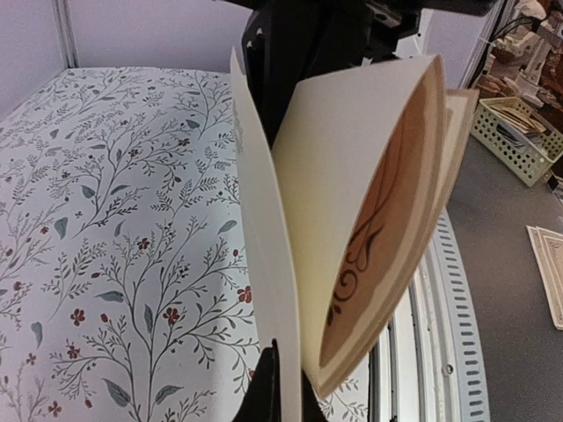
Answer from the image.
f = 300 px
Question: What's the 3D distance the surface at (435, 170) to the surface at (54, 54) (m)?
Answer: Close to 0.880 metres.

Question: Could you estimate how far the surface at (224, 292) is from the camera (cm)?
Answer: 27.3 centimetres.

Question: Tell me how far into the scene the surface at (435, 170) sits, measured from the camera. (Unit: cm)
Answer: Its depth is about 6.1 centimetres.

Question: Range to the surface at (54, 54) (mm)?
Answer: Its depth is about 558 millimetres.

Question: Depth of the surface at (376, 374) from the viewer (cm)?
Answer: 23.4 centimetres or so.

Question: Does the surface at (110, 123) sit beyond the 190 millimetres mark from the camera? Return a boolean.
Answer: True

